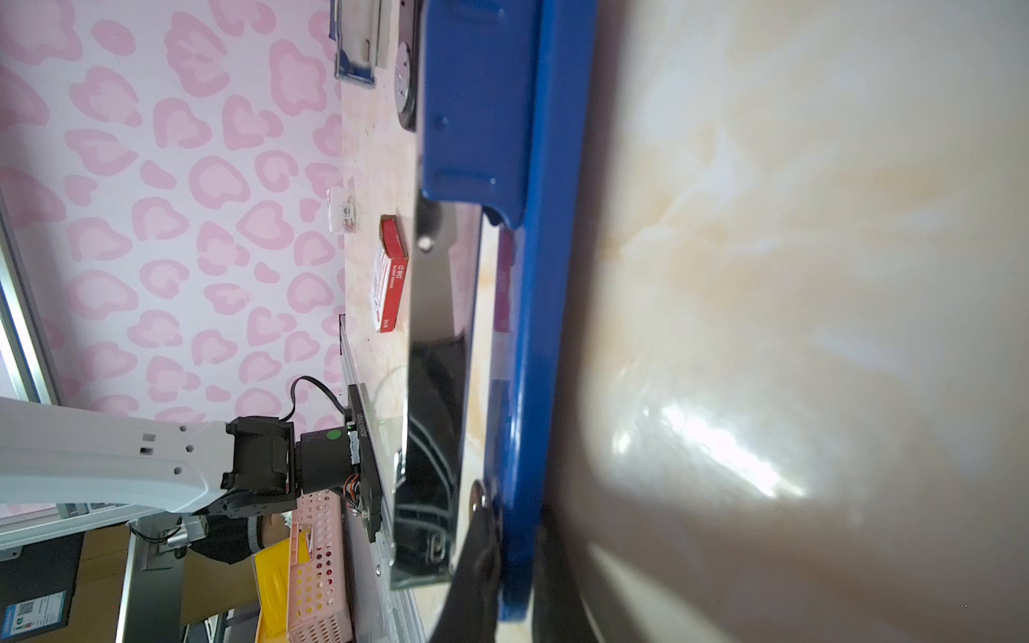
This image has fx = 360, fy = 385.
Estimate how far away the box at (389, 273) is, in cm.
24.1
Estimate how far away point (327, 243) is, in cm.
64.1
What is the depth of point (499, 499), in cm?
8.9
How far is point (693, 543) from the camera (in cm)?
6.3
